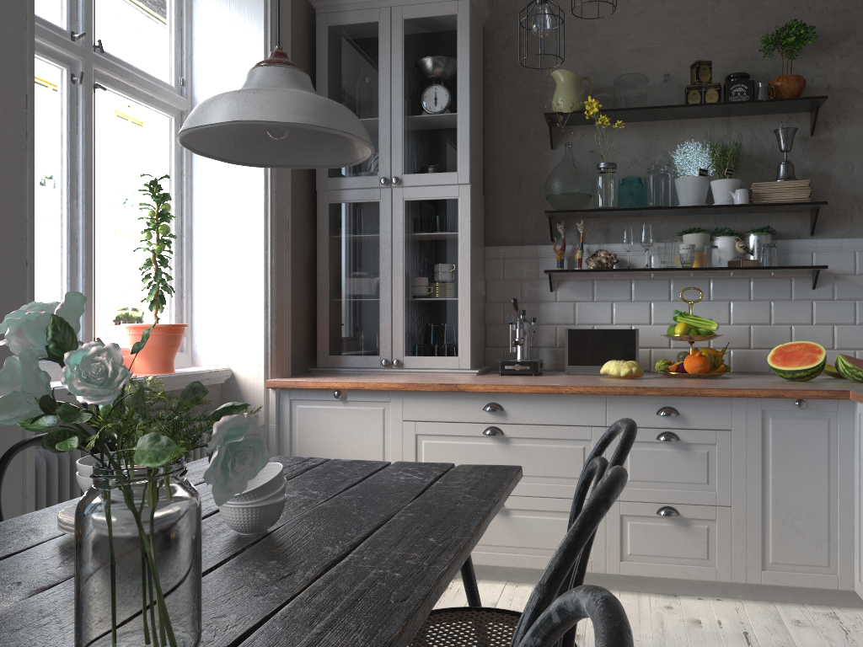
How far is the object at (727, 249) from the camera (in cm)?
369.8
